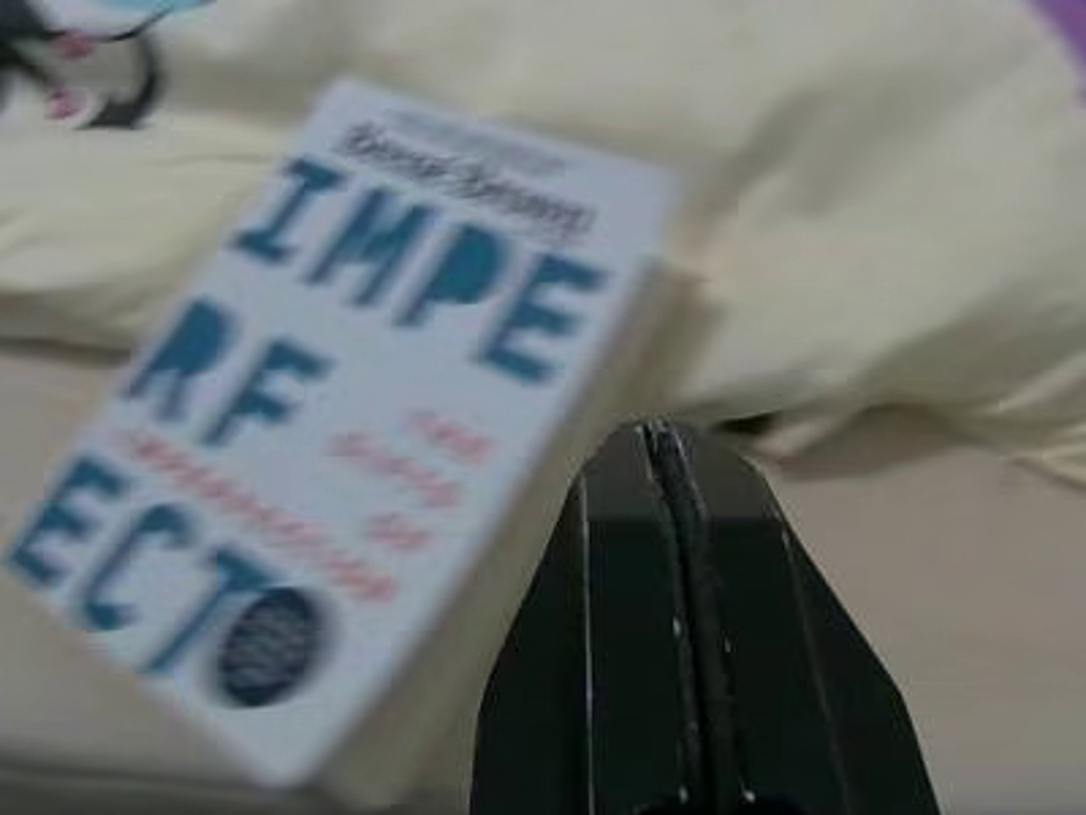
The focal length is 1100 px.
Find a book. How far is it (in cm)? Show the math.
Location: (343, 417)
Edge pixels: (176, 712), (546, 137)
Span in pixels = sqrt((546 - 176)^2 + (712 - 137)^2) = 684 px
True span ≈ 19.8 cm
Distance from the camera = focal length * true span / span in pixels = 1100 * 19.8 / 684 = 31.8 cm
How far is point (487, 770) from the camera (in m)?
0.070
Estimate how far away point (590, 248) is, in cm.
32.7
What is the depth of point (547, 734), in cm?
7.1
